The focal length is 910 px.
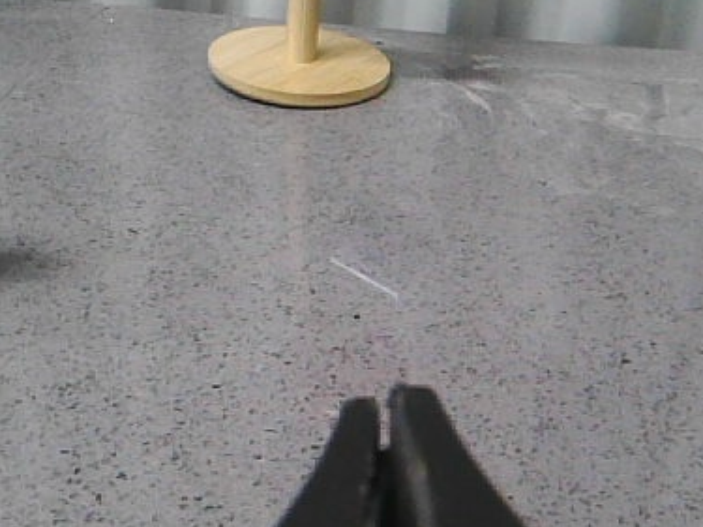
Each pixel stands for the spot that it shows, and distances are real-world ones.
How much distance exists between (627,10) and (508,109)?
0.211 meters

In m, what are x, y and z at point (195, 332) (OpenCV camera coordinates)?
(-0.062, 0.028, 0.373)

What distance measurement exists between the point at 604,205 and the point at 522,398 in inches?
7.04

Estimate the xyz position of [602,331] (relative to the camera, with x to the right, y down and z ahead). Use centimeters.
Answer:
(10.7, 2.9, 38.8)

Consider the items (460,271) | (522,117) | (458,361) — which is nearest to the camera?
(458,361)

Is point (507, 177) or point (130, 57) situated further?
point (130, 57)

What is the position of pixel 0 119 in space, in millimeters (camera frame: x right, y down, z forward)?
(-203, -84, 543)

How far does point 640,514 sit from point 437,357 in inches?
3.89

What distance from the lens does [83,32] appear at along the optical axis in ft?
2.242

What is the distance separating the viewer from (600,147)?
555 millimetres

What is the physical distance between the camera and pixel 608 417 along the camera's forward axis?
34.0cm

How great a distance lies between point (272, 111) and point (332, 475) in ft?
1.634

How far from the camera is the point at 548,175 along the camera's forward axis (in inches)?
20.35

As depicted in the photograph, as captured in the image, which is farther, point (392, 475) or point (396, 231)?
point (396, 231)

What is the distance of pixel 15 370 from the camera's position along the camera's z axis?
0.349 meters

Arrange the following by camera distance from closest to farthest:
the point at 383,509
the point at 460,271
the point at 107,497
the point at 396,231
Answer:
1. the point at 383,509
2. the point at 107,497
3. the point at 460,271
4. the point at 396,231

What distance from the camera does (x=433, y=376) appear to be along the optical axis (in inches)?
13.98

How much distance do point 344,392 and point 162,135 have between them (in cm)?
24.8

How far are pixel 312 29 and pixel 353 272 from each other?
0.817 feet

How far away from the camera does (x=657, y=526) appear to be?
0.973 ft

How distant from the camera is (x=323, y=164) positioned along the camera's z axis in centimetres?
51.2

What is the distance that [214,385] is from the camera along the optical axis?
34.5 cm

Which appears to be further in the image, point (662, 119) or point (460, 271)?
point (662, 119)
